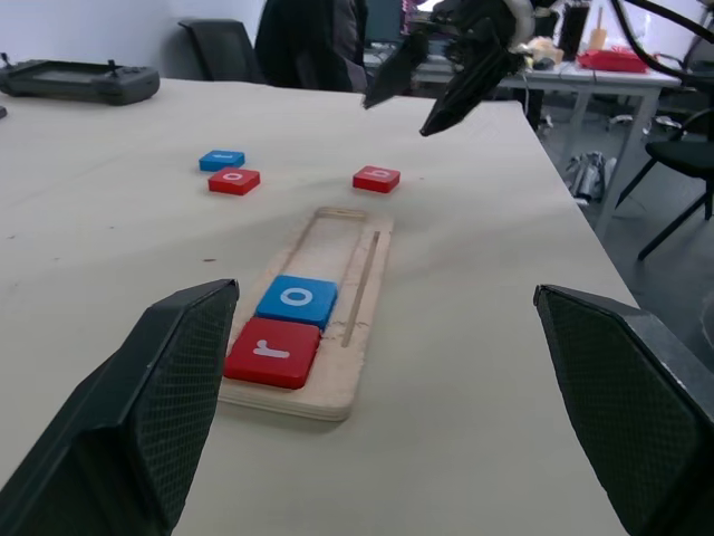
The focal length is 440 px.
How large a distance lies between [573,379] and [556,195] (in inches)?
13.07

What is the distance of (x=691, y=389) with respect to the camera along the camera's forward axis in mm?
60

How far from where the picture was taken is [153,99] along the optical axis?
68.3 cm

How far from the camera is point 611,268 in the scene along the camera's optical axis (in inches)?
10.89

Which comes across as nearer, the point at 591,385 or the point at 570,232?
the point at 591,385

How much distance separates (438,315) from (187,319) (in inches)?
6.75

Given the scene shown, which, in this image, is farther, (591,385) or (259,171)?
(259,171)

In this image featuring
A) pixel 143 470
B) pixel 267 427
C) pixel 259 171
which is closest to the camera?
pixel 143 470

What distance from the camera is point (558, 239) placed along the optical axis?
30.6 cm

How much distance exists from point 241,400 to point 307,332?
0.129 feet

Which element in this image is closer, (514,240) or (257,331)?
(257,331)

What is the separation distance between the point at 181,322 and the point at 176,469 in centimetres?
2.3

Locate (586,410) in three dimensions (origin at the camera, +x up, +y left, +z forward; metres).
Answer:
(-0.026, -0.043, 0.082)

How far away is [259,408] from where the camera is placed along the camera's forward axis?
171 mm

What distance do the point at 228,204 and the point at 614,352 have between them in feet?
1.01

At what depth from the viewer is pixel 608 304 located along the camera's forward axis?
0.08m

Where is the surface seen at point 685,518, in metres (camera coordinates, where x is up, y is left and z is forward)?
(-0.035, -0.046, 0.060)

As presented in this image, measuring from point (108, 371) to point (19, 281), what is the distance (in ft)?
0.76

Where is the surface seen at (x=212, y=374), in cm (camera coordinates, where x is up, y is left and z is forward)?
(-2.1, 2.9, 8.7)

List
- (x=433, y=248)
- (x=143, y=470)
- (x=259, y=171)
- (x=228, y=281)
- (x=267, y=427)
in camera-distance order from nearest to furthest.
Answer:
(x=143, y=470) → (x=228, y=281) → (x=267, y=427) → (x=433, y=248) → (x=259, y=171)

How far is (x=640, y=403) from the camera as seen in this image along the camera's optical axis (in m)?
0.07

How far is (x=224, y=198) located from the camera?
1.140 ft

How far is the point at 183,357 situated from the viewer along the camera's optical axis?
0.236ft
